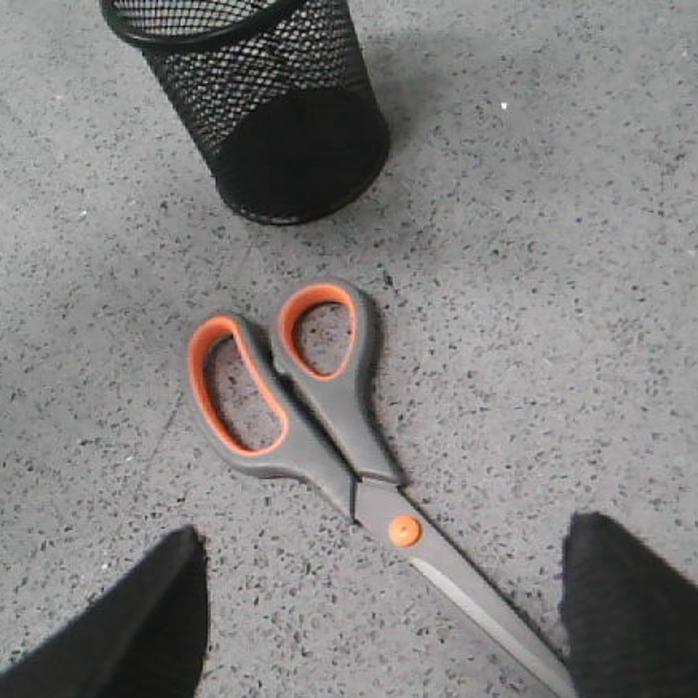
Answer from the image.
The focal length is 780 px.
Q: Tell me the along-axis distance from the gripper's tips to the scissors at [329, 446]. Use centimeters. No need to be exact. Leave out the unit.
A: 15
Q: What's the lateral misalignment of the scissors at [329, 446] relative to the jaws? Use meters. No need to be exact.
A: left: 0.02
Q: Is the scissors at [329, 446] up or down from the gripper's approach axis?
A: down
